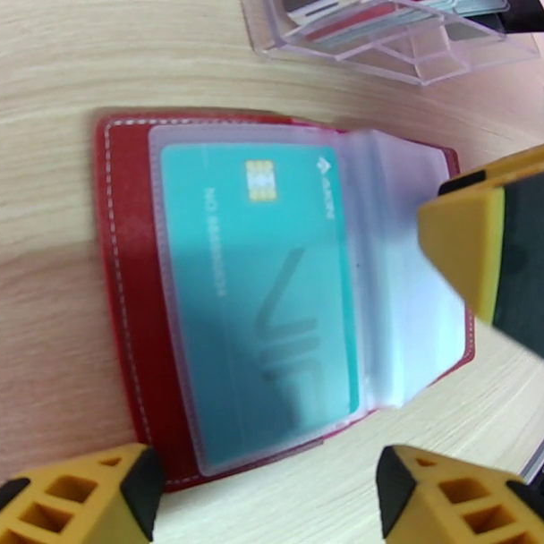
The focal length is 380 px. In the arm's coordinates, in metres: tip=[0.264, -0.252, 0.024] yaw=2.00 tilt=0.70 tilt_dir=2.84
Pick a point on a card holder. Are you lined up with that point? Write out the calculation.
Card holder: at (124, 295)
Spot straight below the gripper: (252, 449)
Offset right in the picture ≈ -0.032 m
Offset up in the picture ≈ 0.045 m
Picture right, in the arm's axes = (cos(yaw), sin(yaw)) = (cos(2.00), sin(2.00)) = (-0.416, 0.909)
Picture up, in the arm's axes = (-sin(yaw), cos(yaw)) = (-0.909, -0.416)
Move = offset right × picture right + offset up × picture up = -0.032 × (-0.416, 0.909) + 0.045 × (-0.909, -0.416) = (-0.028, -0.048) m
Target = tip + move = (0.264, -0.252) + (-0.028, -0.048) = (0.236, -0.300) m
Length of the move = √((-0.028)² + (-0.048)²) = 0.056 m
Lined up (within 0.02 m)? 0.056 ≥ 0.02, so no
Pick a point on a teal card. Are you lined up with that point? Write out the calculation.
Teal card: at (259, 295)
Spot straight below the gripper: (252, 449)
Offset right in the picture ≈ 0.002 m
Offset up in the picture ≈ 0.044 m
Picture right, in the arm's axes = (cos(yaw), sin(yaw)) = (cos(2.00), sin(2.00)) = (-0.416, 0.909)
Picture up, in the arm's axes = (-sin(yaw), cos(yaw)) = (-0.909, -0.416)
Move = offset right × picture right + offset up × picture up = 0.002 × (-0.416, 0.909) + 0.044 × (-0.909, -0.416) = (-0.041, -0.016) m
Target = tip + move = (0.264, -0.252) + (-0.041, -0.016) = (0.223, -0.268) m
Length of the move = √((-0.041)² + (-0.016)²) = 0.044 m
Lined up (within 0.02 m)? 0.044 ≥ 0.02, so no
